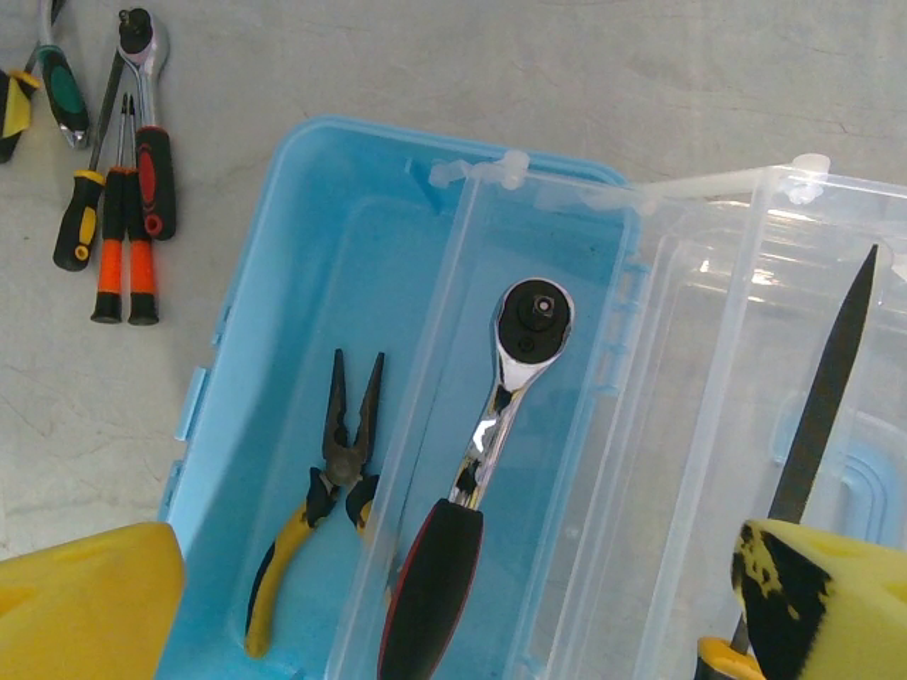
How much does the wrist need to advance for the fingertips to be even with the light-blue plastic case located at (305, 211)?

19.5 cm.

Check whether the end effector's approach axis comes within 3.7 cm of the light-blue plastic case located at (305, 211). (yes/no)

No.

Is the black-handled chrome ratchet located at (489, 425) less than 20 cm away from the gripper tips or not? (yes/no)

Yes.

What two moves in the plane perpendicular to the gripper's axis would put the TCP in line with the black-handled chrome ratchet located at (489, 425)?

1.3 cm to the right, 3.8 cm down.

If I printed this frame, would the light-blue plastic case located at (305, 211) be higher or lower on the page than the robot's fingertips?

Higher.

